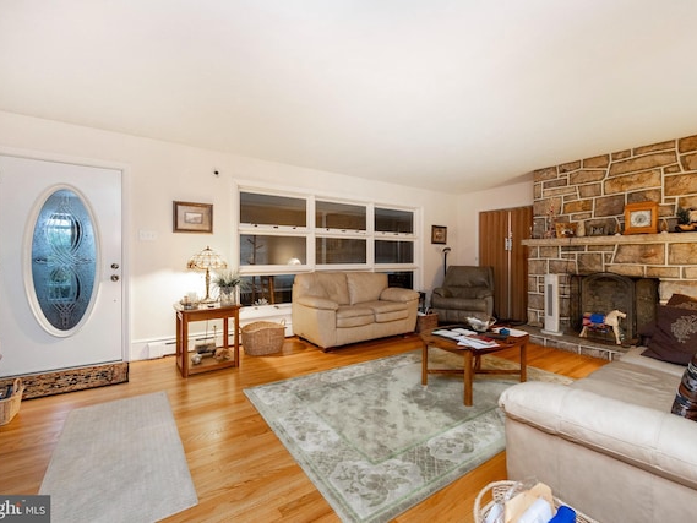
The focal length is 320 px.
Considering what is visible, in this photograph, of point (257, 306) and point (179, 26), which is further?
point (257, 306)

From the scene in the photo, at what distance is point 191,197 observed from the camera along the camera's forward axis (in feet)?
12.3

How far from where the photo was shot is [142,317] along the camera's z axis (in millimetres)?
3517

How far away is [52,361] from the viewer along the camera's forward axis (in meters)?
3.14

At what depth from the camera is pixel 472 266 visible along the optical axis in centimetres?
568

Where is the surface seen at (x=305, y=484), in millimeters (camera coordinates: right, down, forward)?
(-211, 1112, 1602)

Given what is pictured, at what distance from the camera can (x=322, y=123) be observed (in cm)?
300

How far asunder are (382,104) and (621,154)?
3.29 m

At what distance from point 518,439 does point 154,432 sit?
212 cm

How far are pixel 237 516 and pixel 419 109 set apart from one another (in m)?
2.95

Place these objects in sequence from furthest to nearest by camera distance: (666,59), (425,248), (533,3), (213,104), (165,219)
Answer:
(425,248) → (165,219) → (213,104) → (666,59) → (533,3)

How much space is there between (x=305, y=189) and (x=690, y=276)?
4.61m

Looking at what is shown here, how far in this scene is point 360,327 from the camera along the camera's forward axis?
3.93 metres

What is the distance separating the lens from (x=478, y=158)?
158 inches

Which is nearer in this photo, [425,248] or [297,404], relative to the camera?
[297,404]

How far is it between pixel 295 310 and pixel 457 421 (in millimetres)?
2577

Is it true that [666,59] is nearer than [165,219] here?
Yes

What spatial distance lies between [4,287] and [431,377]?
3.95 metres

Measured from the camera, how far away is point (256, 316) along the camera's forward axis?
4144mm

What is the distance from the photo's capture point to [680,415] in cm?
117

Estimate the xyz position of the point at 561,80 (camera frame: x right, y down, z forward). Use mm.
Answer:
(1519, -1291, 2221)

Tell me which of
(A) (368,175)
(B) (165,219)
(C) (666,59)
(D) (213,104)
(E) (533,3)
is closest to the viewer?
(E) (533,3)

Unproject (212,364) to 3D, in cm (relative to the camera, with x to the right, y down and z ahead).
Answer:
(-134, 102, 321)
